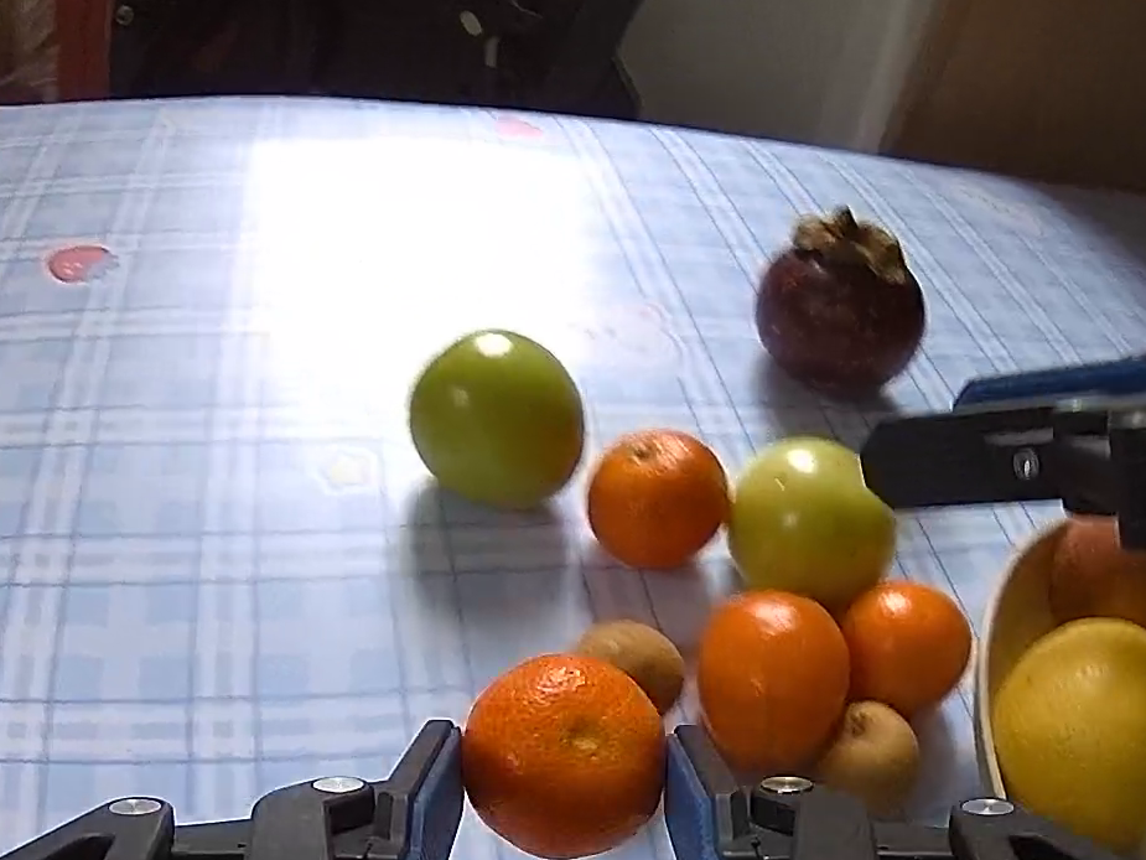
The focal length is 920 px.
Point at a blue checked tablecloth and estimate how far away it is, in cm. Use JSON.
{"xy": [20, 491], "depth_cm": 22.8}
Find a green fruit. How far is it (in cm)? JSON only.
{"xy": [812, 522], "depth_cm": 22.8}
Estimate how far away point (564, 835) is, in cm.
14.1
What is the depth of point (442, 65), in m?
0.98
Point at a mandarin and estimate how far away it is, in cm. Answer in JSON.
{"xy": [565, 757], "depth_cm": 14.0}
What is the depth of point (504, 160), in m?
0.40
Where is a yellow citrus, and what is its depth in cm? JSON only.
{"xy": [1092, 732], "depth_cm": 17.9}
